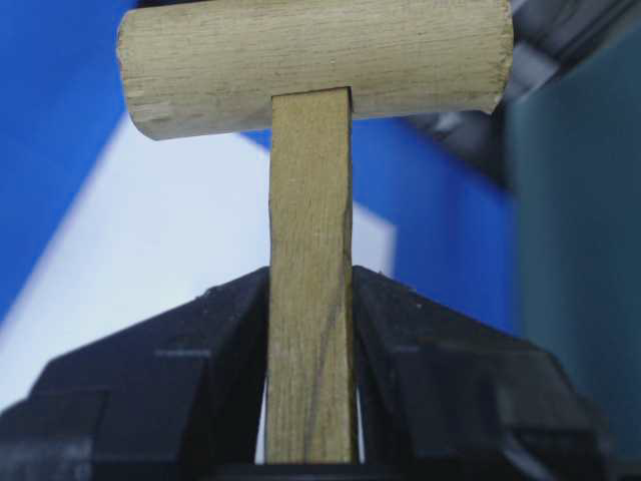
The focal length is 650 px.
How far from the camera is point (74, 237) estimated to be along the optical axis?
370mm

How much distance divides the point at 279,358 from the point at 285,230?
2.8 cm

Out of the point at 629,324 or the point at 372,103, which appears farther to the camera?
the point at 629,324

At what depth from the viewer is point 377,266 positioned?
0.499 meters

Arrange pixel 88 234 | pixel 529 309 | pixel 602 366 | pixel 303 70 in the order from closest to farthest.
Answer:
pixel 303 70, pixel 88 234, pixel 602 366, pixel 529 309

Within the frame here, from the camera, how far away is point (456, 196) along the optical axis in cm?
61.1

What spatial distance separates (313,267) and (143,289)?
259mm

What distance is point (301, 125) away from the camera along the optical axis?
14.9cm

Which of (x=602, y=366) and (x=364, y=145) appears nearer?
(x=602, y=366)

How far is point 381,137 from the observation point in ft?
1.961

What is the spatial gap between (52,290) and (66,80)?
0.162m

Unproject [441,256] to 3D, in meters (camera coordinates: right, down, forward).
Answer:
(0.105, 0.005, 0.549)

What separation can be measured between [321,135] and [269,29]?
28mm

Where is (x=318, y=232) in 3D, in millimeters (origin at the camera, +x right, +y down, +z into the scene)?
(1, -4, 139)

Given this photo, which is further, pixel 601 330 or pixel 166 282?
pixel 601 330

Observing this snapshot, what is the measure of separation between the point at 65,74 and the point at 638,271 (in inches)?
16.31

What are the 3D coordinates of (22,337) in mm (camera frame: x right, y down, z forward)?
(-146, 43, 323)

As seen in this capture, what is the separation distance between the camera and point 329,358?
0.428 feet

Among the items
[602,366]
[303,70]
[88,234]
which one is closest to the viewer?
[303,70]

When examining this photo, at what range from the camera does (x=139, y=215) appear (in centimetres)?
40.2

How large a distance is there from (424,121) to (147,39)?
516mm

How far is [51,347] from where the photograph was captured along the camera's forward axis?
328mm

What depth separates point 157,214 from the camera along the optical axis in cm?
41.1
